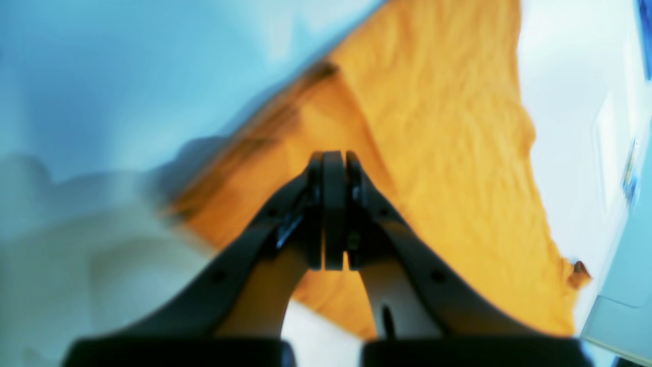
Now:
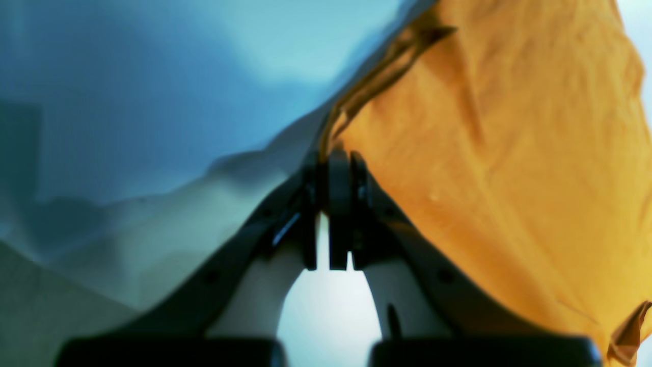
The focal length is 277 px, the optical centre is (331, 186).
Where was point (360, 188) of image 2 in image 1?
on the gripper
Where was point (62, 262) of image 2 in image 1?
out of view
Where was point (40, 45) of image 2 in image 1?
out of view
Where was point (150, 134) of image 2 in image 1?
out of view
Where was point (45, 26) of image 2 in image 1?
out of view
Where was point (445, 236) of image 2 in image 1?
out of view
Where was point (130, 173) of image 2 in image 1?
out of view
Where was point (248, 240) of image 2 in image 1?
on the gripper
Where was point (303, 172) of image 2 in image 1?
on the gripper
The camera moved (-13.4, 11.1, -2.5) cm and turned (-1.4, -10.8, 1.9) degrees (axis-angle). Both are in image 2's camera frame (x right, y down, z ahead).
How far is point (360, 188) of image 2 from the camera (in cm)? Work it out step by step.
In image 1: it moves with the camera, so can't triangulate
Estimated depth ≈ 9.8 cm
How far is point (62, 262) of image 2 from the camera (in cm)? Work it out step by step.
In image 1: out of view, so can't triangulate
Estimated depth ≈ 10.6 cm
